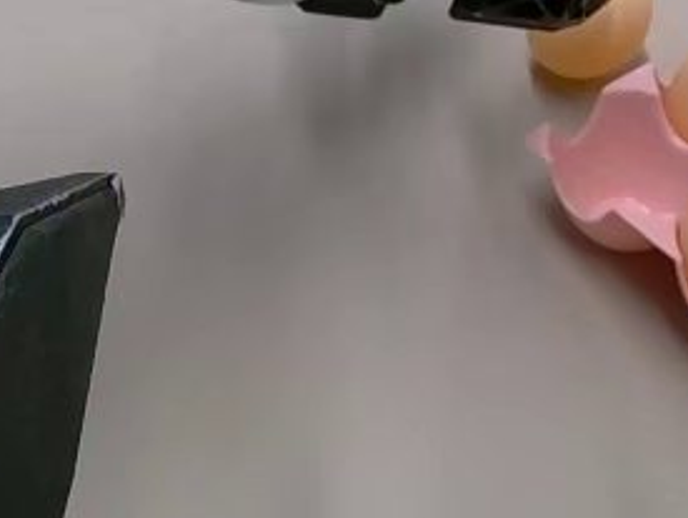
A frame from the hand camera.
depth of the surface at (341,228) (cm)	29.2
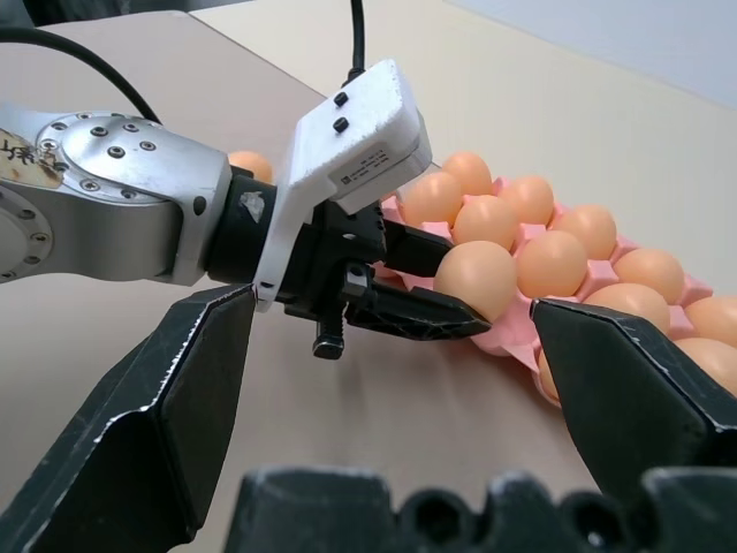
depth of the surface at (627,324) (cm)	7.5
